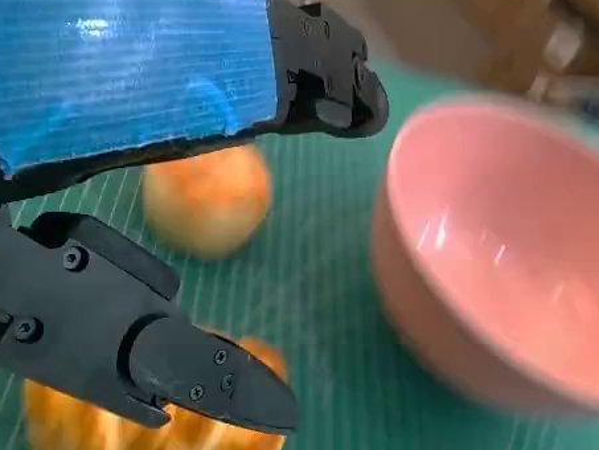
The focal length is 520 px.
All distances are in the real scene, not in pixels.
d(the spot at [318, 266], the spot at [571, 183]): 16.2 cm
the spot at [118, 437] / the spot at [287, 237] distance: 17.3 cm
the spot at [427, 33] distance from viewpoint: 201.8 cm
